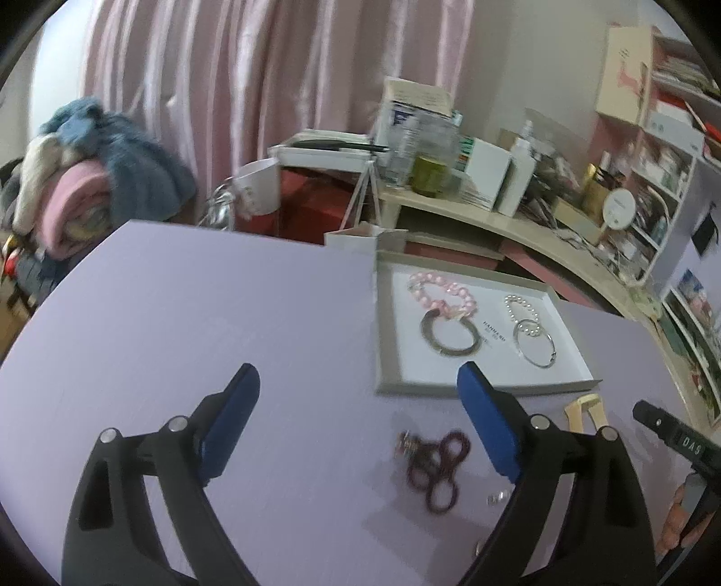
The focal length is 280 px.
Depth reading at the spot at pixel (x=238, y=283) (cm)? Tell me briefly. -> Around 30.2 cm.
i need the depth for the spot at pixel (x=476, y=312)
Give it in cm. Tell me briefly. -> Somewhere near 33.4 cm.
Let me know the depth of the spot at pixel (x=525, y=173). Give it in cm. Tell me briefly. -> Around 62.8 cm.
what is distance of the spot at pixel (x=205, y=115) to the camera
Give it in cm. Answer in a sentence. -> The camera is 71.6 cm from the spot at pixel (x=205, y=115).
